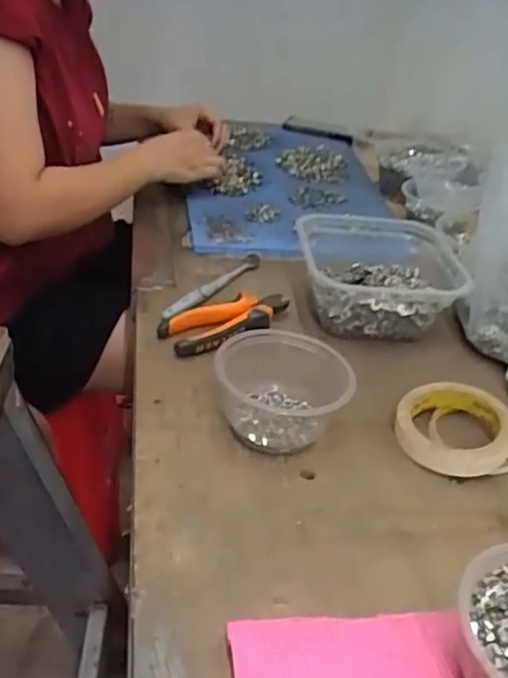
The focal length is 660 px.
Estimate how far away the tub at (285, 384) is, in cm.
57.0
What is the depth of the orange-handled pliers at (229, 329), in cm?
68.5
